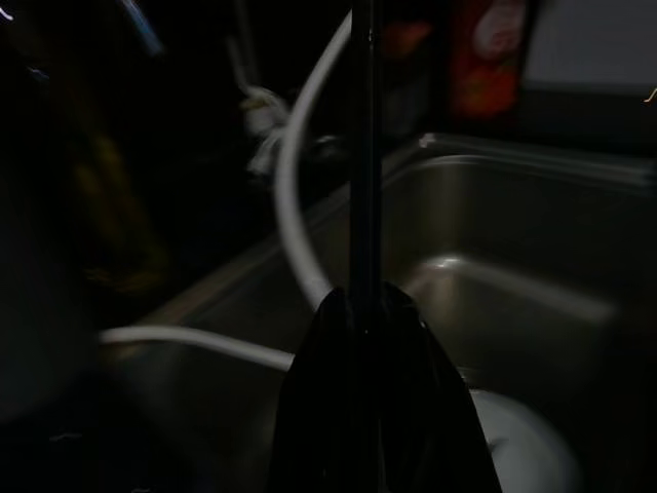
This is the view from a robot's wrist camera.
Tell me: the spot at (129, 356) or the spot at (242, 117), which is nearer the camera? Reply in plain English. The spot at (129, 356), by the look of it.
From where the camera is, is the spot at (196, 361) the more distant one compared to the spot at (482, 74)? No.
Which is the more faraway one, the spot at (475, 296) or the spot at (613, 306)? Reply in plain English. The spot at (475, 296) is further away.
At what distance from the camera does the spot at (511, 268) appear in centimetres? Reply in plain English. Depth: 63 centimeters.
